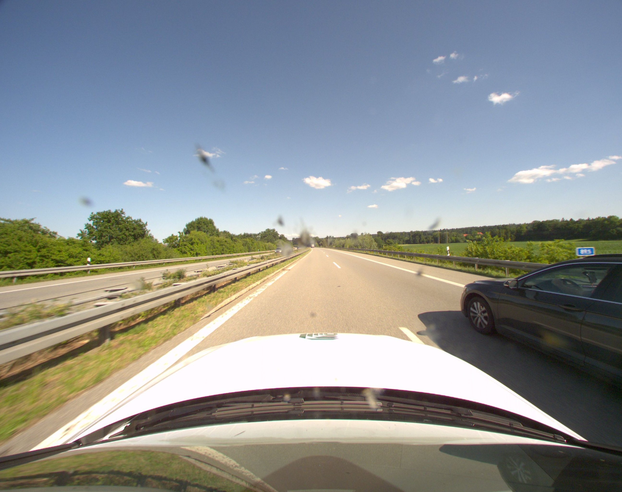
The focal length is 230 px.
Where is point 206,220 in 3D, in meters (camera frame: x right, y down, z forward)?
(-31.46, -6.84, 66.99)

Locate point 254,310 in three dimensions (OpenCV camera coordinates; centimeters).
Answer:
(-147, 158, 567)

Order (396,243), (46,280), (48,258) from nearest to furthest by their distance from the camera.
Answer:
(46,280)
(48,258)
(396,243)

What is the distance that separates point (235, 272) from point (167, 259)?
20781 mm

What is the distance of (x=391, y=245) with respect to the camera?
39.2 metres

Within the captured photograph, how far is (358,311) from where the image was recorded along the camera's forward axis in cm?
539

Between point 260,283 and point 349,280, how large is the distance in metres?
3.86

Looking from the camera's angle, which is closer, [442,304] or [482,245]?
[442,304]

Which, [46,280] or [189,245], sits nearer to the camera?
[46,280]

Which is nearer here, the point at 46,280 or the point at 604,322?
the point at 604,322

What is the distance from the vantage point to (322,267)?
54.9ft

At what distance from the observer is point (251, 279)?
1023 cm

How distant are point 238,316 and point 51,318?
2.81m

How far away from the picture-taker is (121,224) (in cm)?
3720

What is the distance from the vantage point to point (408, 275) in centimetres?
1142

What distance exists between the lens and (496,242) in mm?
16368

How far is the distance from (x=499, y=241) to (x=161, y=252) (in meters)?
33.2

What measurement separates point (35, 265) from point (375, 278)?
72.5 ft

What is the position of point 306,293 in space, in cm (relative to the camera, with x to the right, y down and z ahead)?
(-30, 157, 751)

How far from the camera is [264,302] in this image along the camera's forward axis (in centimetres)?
649

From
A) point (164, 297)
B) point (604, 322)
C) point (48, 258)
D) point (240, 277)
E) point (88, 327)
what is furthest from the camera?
point (48, 258)

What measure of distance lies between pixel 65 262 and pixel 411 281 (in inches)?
929

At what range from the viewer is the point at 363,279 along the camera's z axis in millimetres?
10596
